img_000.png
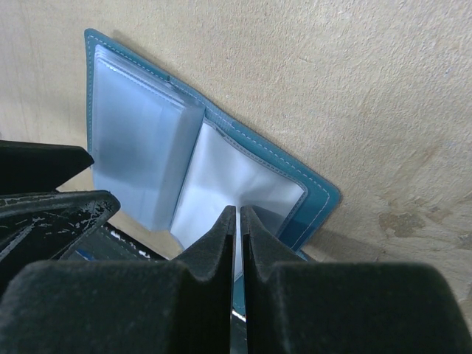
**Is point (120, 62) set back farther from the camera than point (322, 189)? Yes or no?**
Yes.

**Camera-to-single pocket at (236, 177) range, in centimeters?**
14 cm.

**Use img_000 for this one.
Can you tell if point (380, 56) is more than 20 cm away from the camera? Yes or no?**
No.

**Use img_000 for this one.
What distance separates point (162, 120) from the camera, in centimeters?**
14 cm.

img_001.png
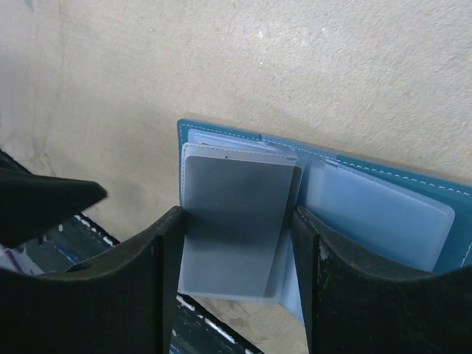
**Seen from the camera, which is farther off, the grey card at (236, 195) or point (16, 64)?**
Point (16, 64).

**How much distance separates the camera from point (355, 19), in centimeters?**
12 cm.

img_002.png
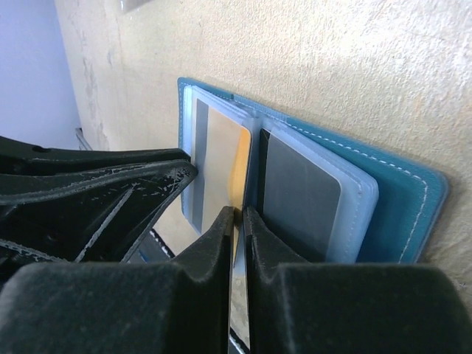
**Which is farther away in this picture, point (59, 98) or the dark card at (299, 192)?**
Point (59, 98).

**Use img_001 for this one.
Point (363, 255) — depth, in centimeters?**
8 cm.

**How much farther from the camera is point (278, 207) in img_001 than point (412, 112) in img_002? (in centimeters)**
6 cm.

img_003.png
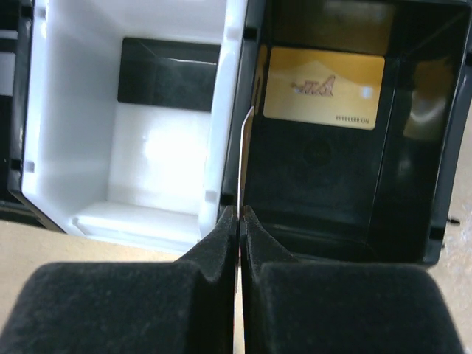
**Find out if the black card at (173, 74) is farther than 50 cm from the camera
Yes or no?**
No.

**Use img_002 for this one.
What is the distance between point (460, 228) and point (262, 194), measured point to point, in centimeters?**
7 cm.

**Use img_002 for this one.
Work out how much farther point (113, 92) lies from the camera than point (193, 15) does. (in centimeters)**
18 cm.

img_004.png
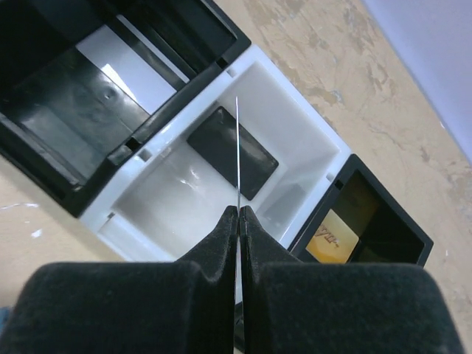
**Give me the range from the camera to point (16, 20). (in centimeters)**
21 cm.

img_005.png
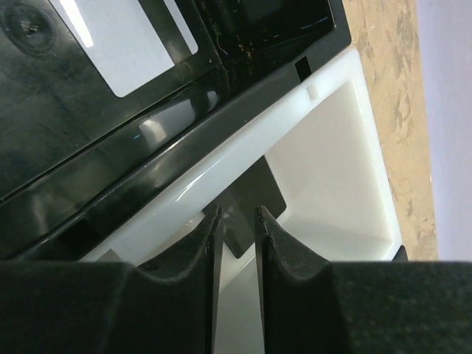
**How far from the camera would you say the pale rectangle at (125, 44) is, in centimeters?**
13 cm.

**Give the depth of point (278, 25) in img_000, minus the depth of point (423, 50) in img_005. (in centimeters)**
-23 cm.

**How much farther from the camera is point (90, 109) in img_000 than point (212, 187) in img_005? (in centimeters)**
9 cm.

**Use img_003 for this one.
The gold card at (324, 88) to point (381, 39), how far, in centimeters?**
5 cm.

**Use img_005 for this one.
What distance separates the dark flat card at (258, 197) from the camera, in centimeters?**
19 cm.

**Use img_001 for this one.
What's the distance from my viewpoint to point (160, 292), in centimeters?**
10 cm.

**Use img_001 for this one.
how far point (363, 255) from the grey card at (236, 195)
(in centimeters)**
7 cm.

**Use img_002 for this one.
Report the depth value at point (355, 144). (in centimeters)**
10 cm.

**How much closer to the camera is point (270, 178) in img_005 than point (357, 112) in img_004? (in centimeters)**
16 cm.

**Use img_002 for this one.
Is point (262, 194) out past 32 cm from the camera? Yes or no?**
No.

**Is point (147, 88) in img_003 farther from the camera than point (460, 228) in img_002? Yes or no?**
Yes.

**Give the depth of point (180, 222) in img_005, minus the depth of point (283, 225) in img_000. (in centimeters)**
-6 cm.

